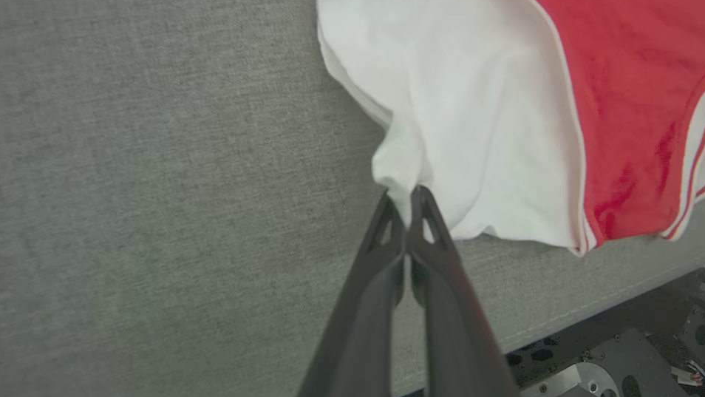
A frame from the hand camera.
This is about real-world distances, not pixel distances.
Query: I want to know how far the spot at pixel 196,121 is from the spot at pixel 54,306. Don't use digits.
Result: seventy-two millimetres
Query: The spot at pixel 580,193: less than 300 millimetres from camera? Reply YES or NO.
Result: YES
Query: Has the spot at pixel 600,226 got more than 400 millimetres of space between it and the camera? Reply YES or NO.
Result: NO
